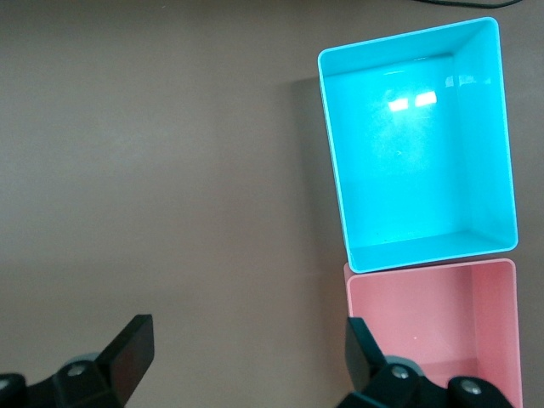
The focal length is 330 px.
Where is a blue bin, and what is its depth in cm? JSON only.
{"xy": [414, 105], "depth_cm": 54.9}
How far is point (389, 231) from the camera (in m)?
0.574
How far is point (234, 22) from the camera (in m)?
0.551
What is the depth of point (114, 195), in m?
0.598
